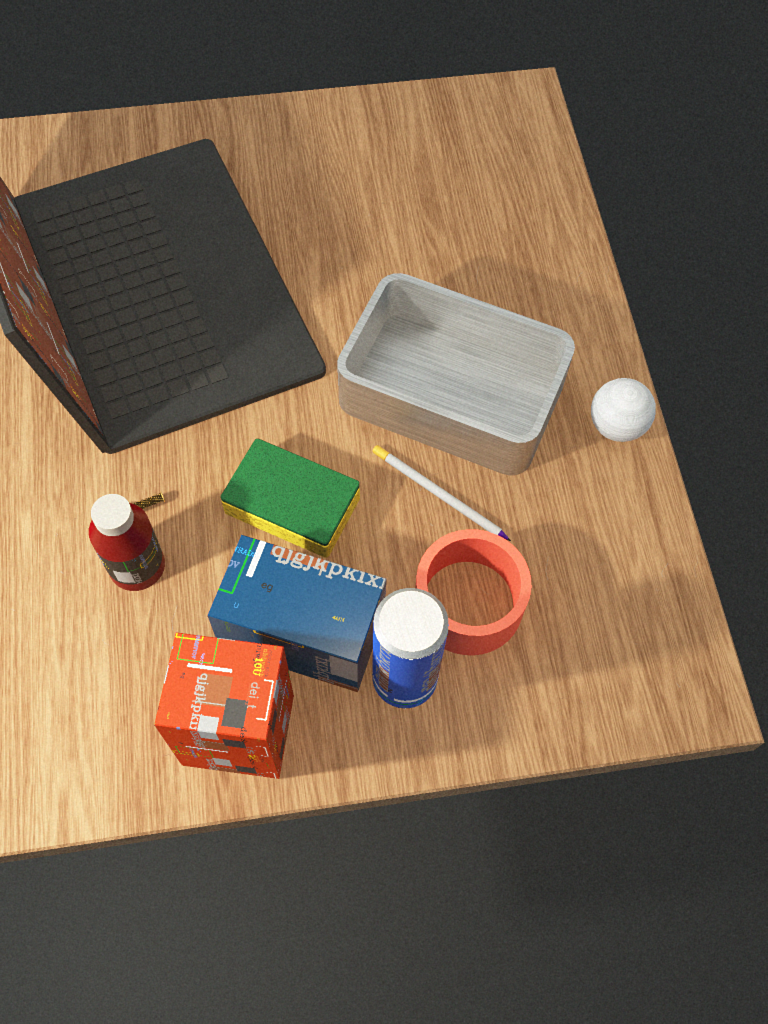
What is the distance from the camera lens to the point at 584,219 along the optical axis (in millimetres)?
1077

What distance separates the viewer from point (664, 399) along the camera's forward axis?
80.05 inches

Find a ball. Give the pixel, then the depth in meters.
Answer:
[623, 410], 0.915 meters

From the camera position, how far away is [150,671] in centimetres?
85.8

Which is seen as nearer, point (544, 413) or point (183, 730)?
point (183, 730)

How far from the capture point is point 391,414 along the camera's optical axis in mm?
936

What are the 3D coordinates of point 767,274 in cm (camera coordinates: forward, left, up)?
(217.2, -79.1, 49.0)

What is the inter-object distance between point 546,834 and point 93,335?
3.598 feet

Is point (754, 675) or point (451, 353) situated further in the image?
point (754, 675)

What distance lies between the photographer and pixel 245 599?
0.804 m

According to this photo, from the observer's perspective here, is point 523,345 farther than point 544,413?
Yes

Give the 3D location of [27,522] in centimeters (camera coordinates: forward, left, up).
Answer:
(91.5, 31.0, -0.9)

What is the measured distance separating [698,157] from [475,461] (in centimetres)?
166.6

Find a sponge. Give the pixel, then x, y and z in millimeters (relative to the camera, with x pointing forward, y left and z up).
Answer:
(291,497), at (895, 79, 12)

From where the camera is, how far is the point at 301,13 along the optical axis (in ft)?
8.178

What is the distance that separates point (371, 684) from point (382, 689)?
0.035 metres

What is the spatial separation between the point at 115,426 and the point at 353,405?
21.4 centimetres

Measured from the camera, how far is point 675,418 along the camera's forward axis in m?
2.015

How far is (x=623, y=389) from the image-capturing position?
920mm
